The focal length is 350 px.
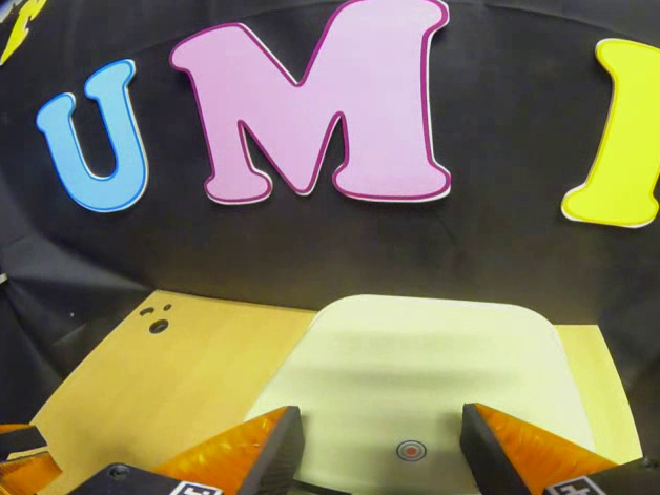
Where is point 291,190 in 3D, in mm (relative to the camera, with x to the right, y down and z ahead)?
(-54, -88, 459)

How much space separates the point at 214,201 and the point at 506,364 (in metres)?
0.471

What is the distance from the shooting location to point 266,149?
0.423 m

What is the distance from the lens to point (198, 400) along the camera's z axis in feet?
1.613

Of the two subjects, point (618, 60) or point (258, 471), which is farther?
point (618, 60)

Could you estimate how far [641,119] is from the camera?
0.237m

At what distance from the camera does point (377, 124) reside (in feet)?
1.196

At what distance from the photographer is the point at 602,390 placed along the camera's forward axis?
0.351 metres

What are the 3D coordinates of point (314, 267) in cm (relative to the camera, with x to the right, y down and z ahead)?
(-2.6, 3.8, 56.6)

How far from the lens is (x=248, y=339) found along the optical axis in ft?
2.064

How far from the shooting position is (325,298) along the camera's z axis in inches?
24.79

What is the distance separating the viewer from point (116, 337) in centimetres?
69.5

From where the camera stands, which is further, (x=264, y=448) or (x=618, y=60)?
(x=618, y=60)

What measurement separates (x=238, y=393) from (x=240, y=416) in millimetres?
54

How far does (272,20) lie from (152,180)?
1.131 feet

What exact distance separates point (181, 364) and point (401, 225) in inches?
19.93

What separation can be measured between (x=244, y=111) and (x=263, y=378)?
1.521ft

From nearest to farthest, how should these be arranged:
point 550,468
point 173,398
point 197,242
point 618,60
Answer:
1. point 550,468
2. point 618,60
3. point 173,398
4. point 197,242

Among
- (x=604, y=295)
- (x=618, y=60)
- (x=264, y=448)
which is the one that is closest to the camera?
(x=264, y=448)

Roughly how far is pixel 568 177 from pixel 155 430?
0.736 metres

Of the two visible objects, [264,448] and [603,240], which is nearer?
[264,448]

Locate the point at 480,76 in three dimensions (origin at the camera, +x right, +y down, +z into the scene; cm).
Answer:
(15.1, -21.2, 29.3)

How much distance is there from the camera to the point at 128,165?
49.0 centimetres
